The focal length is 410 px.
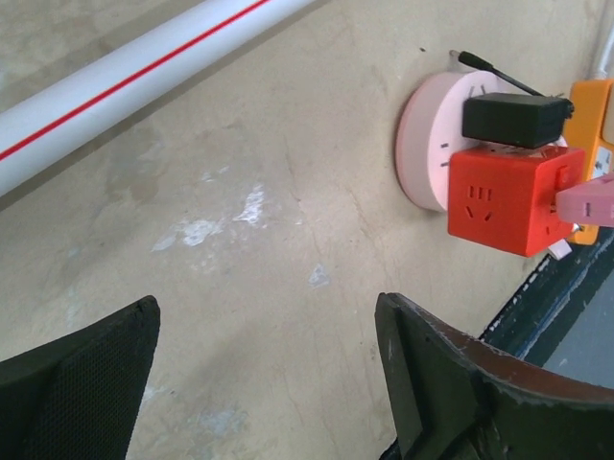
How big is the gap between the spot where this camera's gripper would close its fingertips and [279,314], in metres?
0.120

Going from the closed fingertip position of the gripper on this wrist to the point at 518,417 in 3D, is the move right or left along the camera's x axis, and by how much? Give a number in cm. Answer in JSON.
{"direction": "right", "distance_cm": 4.7}

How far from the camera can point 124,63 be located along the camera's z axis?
0.169 meters

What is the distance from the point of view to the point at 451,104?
27.4cm

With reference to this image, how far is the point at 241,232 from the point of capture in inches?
9.45

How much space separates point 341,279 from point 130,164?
15.6 centimetres

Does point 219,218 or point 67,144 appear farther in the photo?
point 219,218

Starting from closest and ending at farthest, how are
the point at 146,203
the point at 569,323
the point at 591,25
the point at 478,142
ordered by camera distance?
the point at 146,203, the point at 478,142, the point at 591,25, the point at 569,323

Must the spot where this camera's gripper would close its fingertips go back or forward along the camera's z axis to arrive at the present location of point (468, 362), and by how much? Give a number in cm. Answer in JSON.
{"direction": "back", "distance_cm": 6.0}

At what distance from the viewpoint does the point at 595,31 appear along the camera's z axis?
41.9 centimetres

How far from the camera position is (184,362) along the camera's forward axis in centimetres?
23.3

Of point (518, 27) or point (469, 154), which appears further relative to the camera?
point (518, 27)

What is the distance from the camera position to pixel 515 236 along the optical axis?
0.256 metres

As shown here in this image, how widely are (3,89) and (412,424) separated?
0.202 m

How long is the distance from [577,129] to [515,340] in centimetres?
21.9

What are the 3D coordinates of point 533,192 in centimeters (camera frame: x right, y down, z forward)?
(13.1, -2.2, 24.1)

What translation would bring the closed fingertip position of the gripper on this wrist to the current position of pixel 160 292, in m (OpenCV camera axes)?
(-0.067, 0.008, 0.071)

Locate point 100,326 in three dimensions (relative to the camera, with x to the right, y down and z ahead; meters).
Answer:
(-0.056, 0.026, 0.110)

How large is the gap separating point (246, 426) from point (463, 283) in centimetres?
22.2

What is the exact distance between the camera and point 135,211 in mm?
205

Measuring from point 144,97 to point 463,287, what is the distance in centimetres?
30.5

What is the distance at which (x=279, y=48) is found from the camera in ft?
0.766

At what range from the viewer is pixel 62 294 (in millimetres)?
193

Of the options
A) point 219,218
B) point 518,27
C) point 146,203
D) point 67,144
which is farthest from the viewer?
point 518,27

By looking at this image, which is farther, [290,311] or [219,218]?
[290,311]

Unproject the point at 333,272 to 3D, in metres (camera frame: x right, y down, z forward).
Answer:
(0.018, 0.029, 0.283)

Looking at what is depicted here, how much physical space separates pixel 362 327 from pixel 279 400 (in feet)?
0.261
